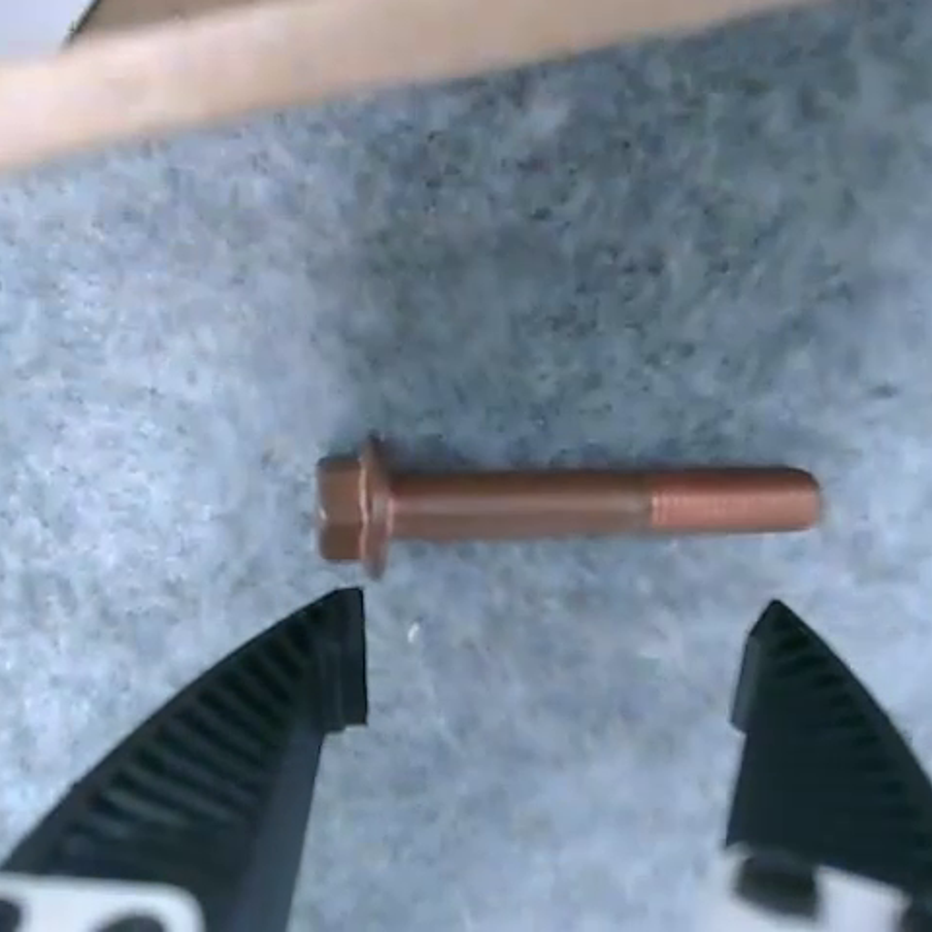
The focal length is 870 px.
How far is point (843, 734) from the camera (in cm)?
9.8
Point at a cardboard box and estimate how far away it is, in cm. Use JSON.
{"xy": [150, 66], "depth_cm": 5.1}
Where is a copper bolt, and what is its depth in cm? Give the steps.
Position in the image: (373, 505)
Edges: (319, 507), (820, 507)
Span in the image = 820 - 319 = 501 px
True span ≈ 7.5 cm
Depth = focal length * true span / span in the image = 870 * 7.5 / 501 = 13.0 cm
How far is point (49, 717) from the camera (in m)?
0.149
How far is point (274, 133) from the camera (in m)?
0.115
